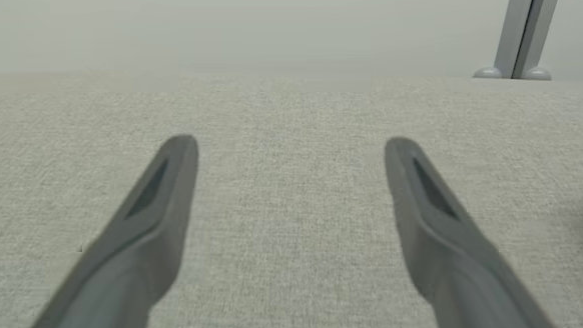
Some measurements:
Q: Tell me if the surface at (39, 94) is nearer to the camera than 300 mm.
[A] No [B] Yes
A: [A]
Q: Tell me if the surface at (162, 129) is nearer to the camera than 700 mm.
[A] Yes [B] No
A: [A]
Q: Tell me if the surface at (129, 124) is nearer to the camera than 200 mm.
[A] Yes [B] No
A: [B]
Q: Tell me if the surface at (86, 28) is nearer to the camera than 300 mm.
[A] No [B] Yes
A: [A]
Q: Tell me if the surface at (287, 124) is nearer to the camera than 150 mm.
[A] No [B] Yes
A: [A]
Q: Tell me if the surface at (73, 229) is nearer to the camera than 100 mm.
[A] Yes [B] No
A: [B]
